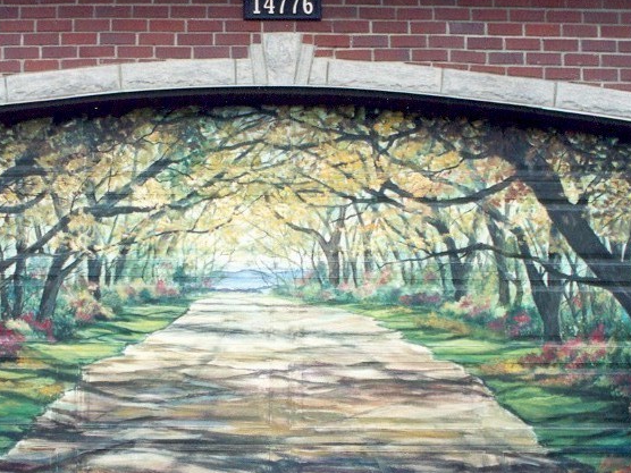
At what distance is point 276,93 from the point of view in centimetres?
593

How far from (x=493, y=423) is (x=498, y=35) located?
92.7 inches

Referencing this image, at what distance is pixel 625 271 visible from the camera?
6.17 m

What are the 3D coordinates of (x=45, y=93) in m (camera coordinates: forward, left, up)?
(5.78, 1.59, 0.84)

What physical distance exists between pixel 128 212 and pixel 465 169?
211cm

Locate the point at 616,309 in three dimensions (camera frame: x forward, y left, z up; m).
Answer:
(6.16, -1.87, -0.45)

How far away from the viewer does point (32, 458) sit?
5.95m

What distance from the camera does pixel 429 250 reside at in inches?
241

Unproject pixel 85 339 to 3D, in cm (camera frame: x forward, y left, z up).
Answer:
(604, 142, -64)

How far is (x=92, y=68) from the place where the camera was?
578 centimetres

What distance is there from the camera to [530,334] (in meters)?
6.13

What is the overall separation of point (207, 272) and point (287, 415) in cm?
101

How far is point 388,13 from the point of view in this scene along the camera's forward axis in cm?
592

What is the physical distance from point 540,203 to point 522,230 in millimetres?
207

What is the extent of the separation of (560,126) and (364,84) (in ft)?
4.21

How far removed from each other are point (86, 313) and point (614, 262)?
3.29m

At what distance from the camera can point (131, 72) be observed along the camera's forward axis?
18.9 ft

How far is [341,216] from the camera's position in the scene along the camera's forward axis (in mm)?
6123
